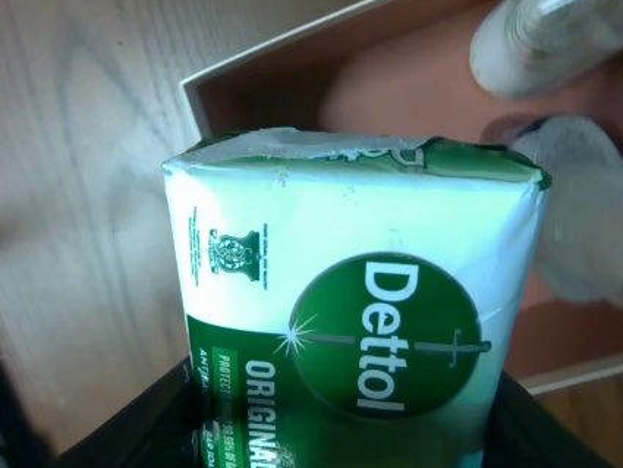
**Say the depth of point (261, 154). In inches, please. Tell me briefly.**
The z-distance from the camera to point (261, 154) is 2.7 inches.

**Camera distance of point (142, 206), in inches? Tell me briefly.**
From the viewpoint of this photo, point (142, 206) is 13.1 inches away.

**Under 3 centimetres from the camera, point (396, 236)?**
No

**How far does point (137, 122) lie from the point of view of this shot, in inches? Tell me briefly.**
The distance between the lens and point (137, 122) is 12.6 inches.

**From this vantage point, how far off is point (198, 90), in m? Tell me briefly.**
Point (198, 90) lies at roughly 0.225 metres from the camera.

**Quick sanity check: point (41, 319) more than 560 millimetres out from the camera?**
No

